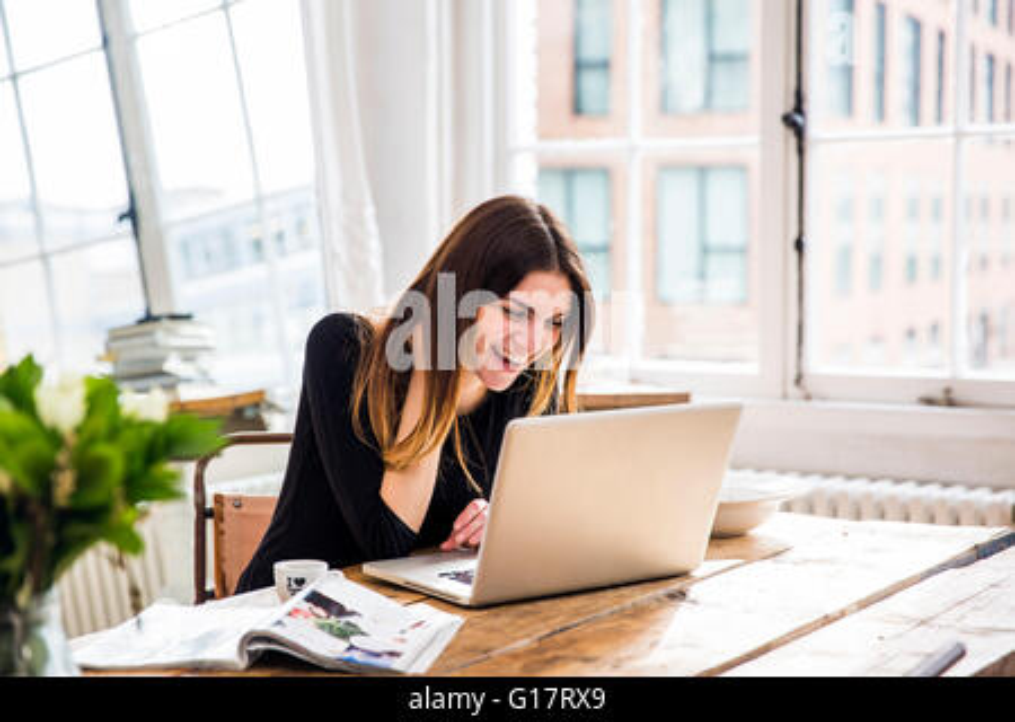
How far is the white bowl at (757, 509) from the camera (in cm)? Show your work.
Edge pixels: (721, 495), (795, 495)
Physical size ~ 11.1 cm
Apparent size = 795 - 721 = 74 px
Focal length ~ 1190 px
Depth = focal length * physical size / apparent size = 1190 * 11.1 / 74 = 178.5 cm
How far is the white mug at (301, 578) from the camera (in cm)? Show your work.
Edge pixels: (278, 596), (327, 563)
Physical size ~ 7.0 cm
Apparent size = sqrt((327 - 278)**2 + (596 - 563)**2) = 59 px
Depth = focal length * physical size / apparent size = 1190 * 7.0 / 59 = 141.2 cm
